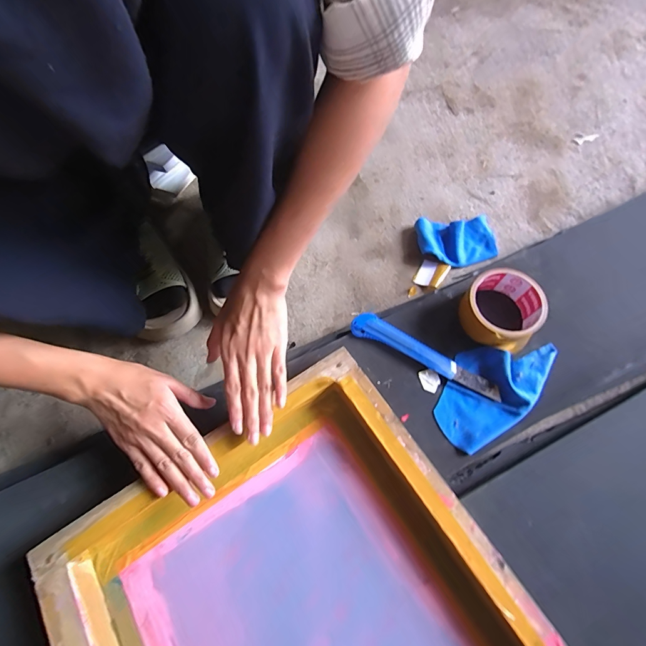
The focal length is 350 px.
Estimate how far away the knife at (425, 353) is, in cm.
42.5
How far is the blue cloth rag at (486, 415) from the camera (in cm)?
40.7
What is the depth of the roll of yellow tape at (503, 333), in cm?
42.1
